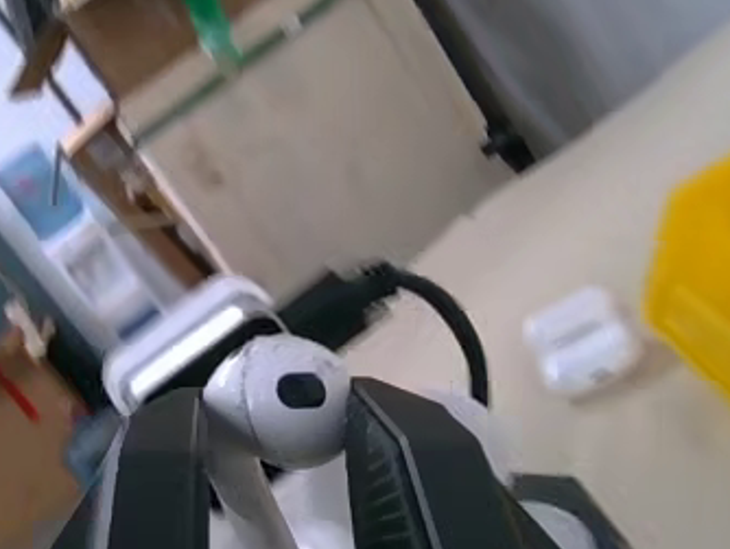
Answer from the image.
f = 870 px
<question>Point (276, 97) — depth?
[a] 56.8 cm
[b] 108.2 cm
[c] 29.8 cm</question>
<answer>b</answer>
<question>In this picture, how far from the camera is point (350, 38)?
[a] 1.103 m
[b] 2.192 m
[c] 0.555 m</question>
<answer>a</answer>
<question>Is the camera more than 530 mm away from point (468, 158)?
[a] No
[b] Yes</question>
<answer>b</answer>
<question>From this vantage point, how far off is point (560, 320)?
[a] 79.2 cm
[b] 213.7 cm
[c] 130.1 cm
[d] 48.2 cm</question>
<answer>d</answer>
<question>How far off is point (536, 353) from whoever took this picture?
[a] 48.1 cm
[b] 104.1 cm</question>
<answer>a</answer>
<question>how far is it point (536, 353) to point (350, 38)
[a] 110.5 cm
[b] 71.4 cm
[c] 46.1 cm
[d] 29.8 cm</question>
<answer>b</answer>
